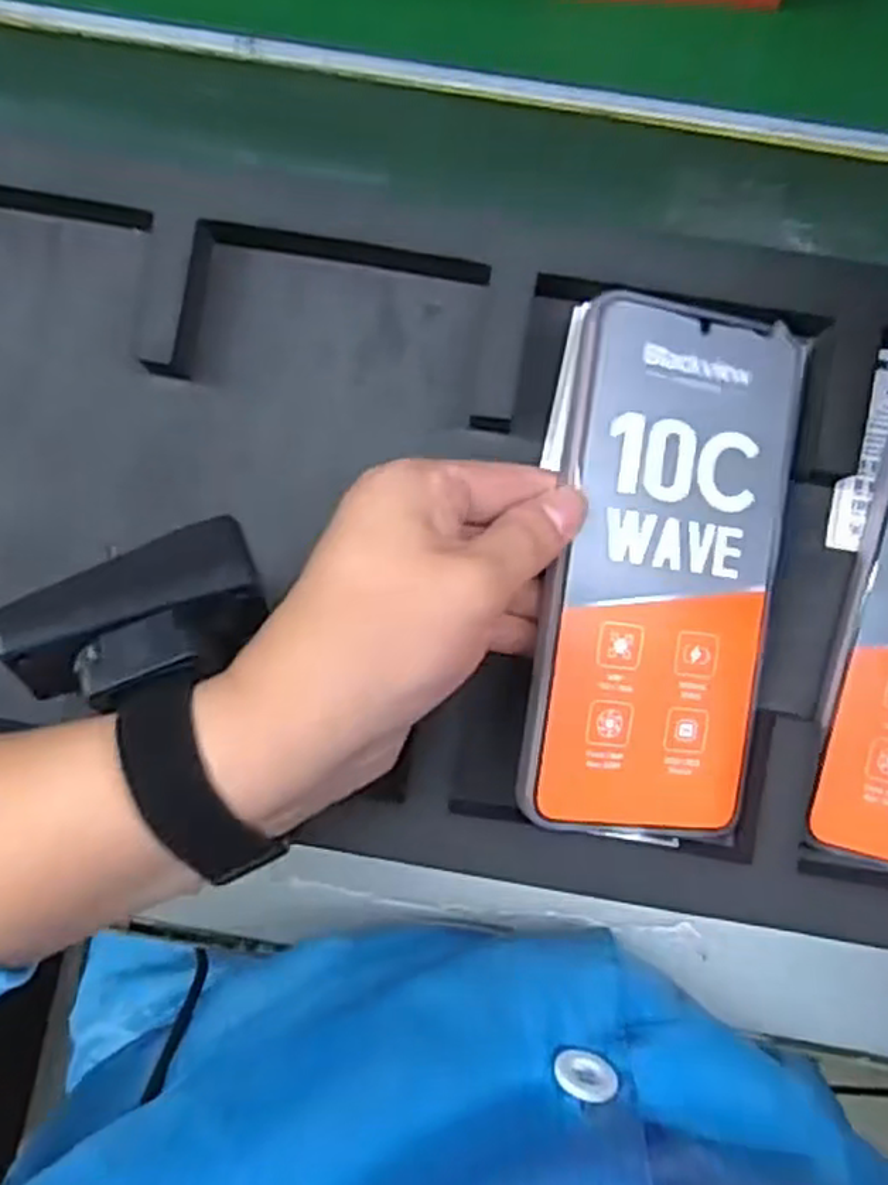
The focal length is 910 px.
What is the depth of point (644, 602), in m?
0.299
